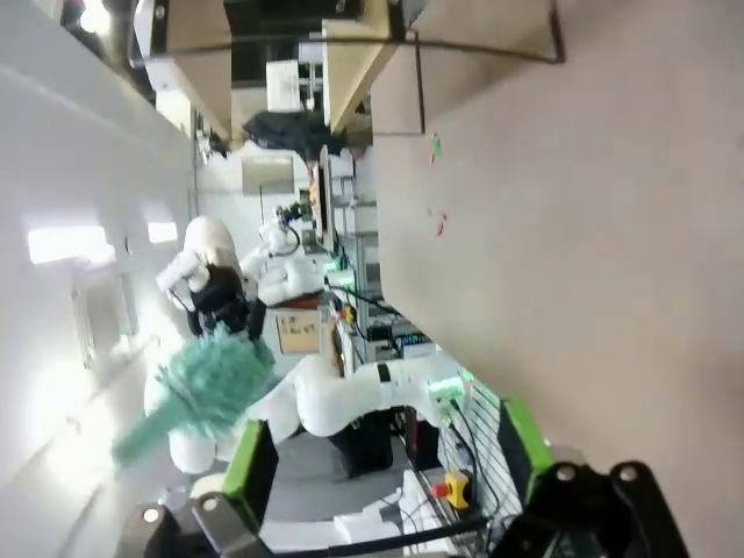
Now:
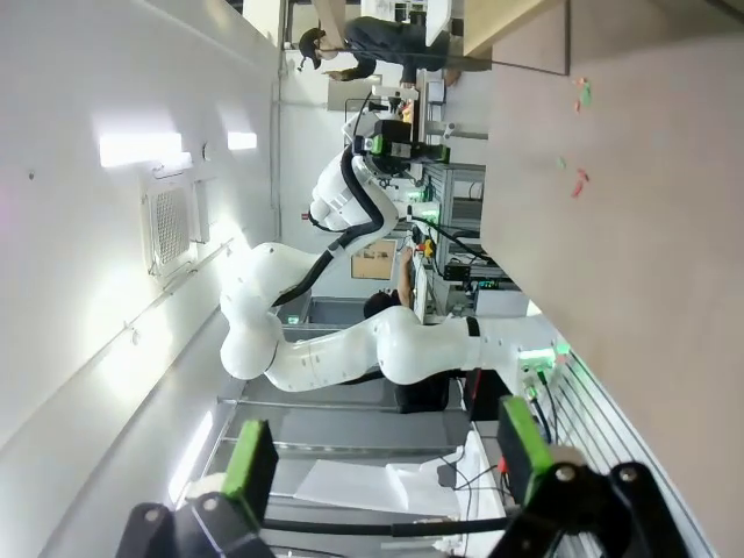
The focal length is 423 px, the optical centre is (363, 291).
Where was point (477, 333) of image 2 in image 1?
[387, 376]
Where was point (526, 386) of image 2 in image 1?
[441, 415]
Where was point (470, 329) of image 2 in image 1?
[380, 373]
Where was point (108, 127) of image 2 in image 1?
[37, 224]
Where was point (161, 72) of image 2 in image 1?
[82, 167]
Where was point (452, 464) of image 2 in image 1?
[394, 504]
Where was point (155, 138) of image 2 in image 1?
[80, 234]
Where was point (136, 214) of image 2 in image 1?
[68, 309]
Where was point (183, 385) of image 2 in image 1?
[131, 477]
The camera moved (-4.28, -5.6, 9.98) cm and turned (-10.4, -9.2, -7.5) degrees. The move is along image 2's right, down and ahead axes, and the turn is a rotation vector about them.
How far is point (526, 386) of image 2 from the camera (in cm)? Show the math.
In image 1: (441, 415)
Lens distortion: too large to triangulate
Estimated depth ≈ 83.4 cm
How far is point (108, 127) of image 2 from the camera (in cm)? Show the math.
In image 1: (37, 224)
Lens distortion: too large to triangulate
Estimated depth ≈ 199.5 cm
